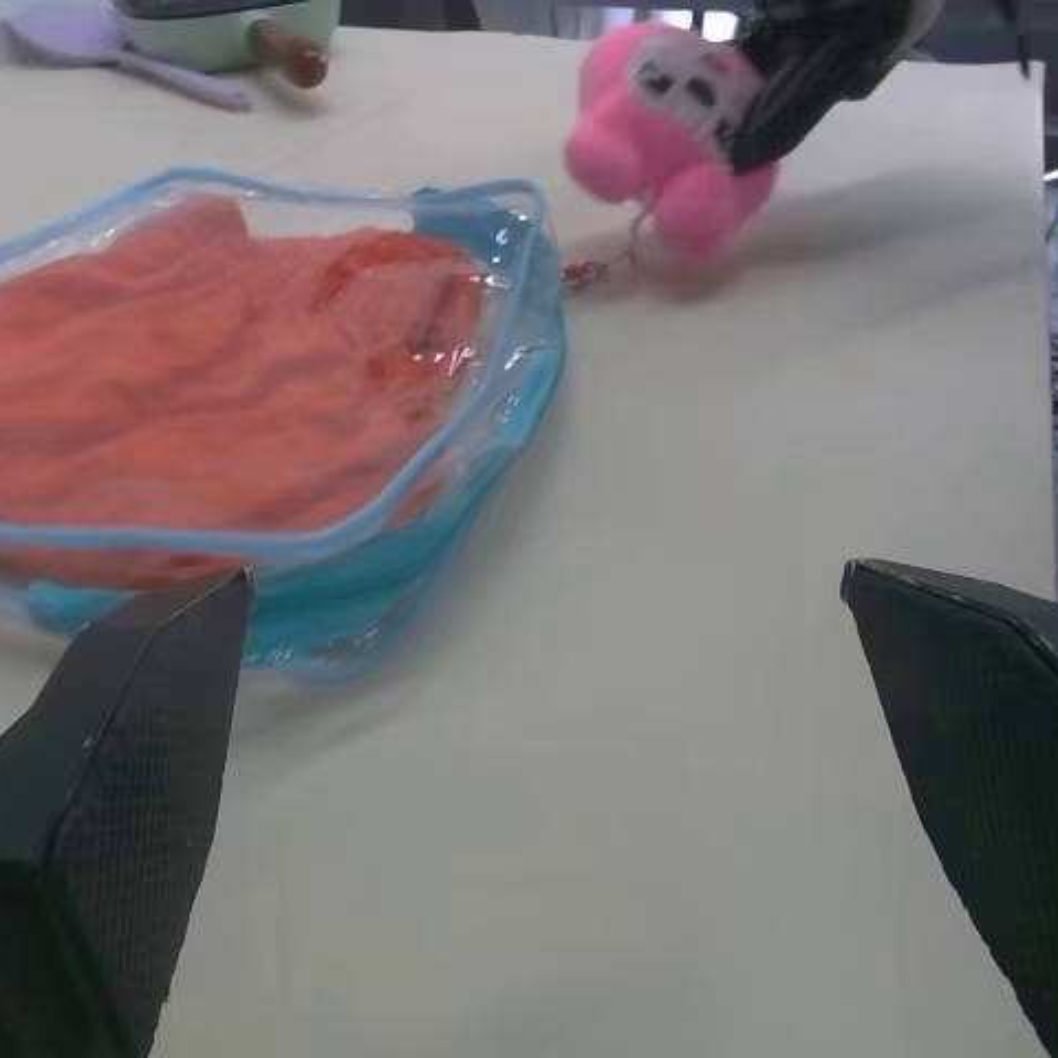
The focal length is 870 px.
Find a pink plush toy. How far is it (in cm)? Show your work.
Position in the image: (664, 93)
Endpoints: (582, 68), (769, 189)
Apparent size = √((769 − 582)² + (189 − 68)²) = 223 px
Physical size ≈ 9.0 cm
Depth = focal length × physical size / apparent size = 870 × 9.0 / 223 = 35.1 cm
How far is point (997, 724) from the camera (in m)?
0.07
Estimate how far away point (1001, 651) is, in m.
0.07
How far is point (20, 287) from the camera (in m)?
0.29
